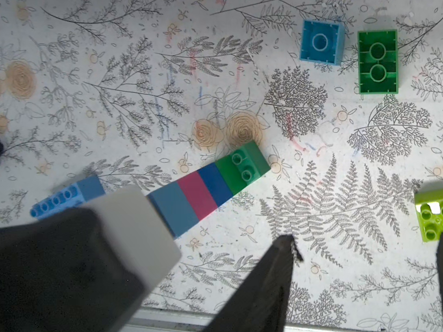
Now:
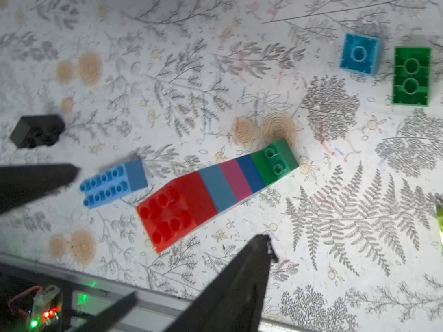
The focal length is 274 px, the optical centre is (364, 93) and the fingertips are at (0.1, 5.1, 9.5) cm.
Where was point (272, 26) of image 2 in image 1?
[222, 17]
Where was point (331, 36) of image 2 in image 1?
[289, 24]
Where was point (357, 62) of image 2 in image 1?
[319, 52]
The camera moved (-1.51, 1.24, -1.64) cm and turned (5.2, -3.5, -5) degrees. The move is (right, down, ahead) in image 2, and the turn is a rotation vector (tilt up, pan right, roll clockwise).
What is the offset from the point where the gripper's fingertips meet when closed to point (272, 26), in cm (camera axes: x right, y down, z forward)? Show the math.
Match in image 1: (222, 17)
Lens distortion: small
Corrected for the turn = (222, 17) rotated by (-5.2, 3.5, 5) degrees = (251, 34)
Shift in x = 251 − 272 = -21 px
Pixels from centre = 251 − 364 = -113 px
Depth = (focal length × move right − pixels from centre × move ahead) ÷ shift = (274 × (-1.51) − (-113) × (-1.64)) ÷ (-21) = (-413.74 − 185.32) ÷ (-21) = -599.06 ÷ (-21) = 28.5 cm
Right of the camera ≈ -9.6 cm
Down from the camera ≈ -6.6 cm
From the fingertips = (right, down, depth) − fingertips = (-9.6, -6.6, 28.5) − (0.1, 5.1, 9.5) = (-9.7, -11.7, 19.0) cm
Between the fingers? no
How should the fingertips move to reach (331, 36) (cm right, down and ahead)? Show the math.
Match in image 1: (289, 24)
Lens distortion: small
Corrected for the turn = (289, 24) rotated by (-5.2, 3.5, 5) degrees = (313, 45)
Shift in x = 313 − 331 = -18 px
Pixels from centre = 313 − 364 = -51 px
Depth = (focal length × move right − pixels from centre × move ahead) ÷ shift = (274 × (-1.51) − (-51) × (-1.64)) ÷ (-18) = (-413.74 − 83.64) ÷ (-18) = -497.38 ÷ (-18) = 27.6 cm
Right of the camera ≈ -3.4 cm
Down from the camera ≈ -5.4 cm
From the fingertips = (right, down, depth) − fingertips = (-3.4, -5.4, 27.6) − (0.1, 5.1, 9.5) = (-3.5, -10.5, 18.1) cm
Between the fingers? no
